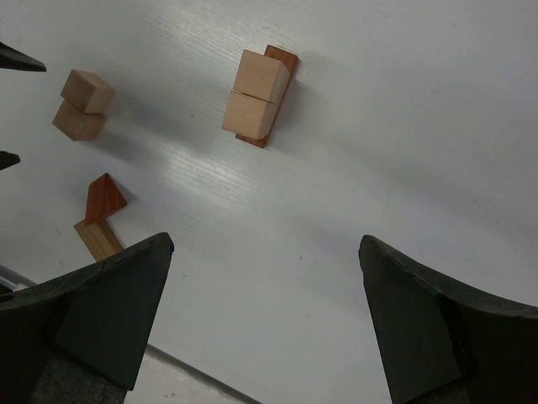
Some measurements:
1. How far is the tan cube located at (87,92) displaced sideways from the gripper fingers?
Best guess: 17.9 centimetres left.
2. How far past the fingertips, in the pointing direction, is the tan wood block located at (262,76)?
Roughly 14.5 centimetres ahead of the tips.
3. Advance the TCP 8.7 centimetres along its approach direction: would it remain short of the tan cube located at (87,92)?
Yes
